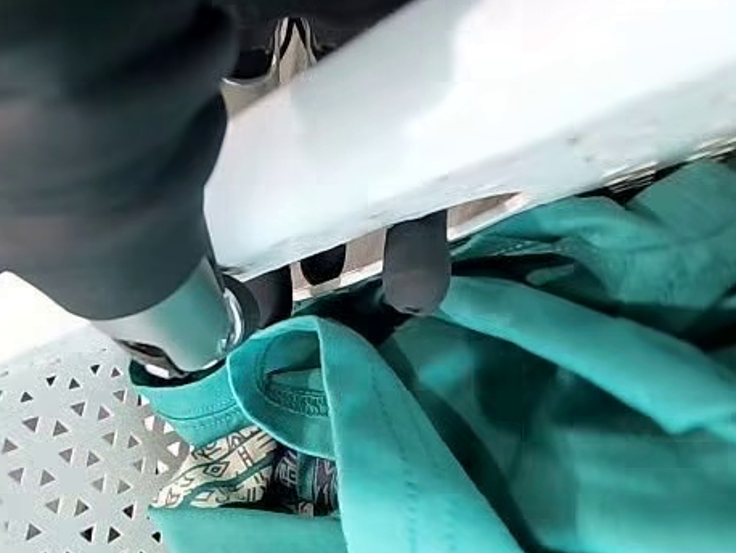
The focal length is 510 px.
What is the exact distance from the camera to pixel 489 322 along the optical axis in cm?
13.9

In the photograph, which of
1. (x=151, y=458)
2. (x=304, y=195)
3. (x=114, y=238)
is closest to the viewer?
(x=114, y=238)

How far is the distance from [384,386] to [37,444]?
13.4cm

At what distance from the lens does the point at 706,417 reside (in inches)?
4.80

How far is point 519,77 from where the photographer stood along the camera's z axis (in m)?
0.06

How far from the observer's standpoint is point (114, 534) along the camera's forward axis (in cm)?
18.0

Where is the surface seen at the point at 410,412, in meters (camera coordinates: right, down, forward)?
(0.009, 0.031, 0.119)

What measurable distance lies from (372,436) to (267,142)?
68mm

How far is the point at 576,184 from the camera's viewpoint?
119mm

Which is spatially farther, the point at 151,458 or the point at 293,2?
the point at 151,458

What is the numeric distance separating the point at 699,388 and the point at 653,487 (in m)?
0.02

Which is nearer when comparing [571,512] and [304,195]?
[304,195]

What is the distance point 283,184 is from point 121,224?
1.20 inches

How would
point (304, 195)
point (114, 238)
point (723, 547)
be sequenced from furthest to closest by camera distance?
point (723, 547) > point (304, 195) > point (114, 238)

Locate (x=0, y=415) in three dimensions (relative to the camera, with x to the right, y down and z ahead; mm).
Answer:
(-127, 48, 160)

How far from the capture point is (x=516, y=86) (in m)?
0.07

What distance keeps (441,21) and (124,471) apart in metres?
0.19

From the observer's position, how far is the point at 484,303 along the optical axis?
0.461 ft

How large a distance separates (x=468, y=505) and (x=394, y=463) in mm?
17

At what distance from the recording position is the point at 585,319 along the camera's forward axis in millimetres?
134

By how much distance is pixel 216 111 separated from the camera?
65mm

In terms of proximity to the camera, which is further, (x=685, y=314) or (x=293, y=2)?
(x=685, y=314)

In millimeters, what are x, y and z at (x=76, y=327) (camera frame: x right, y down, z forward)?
(-85, 15, 138)
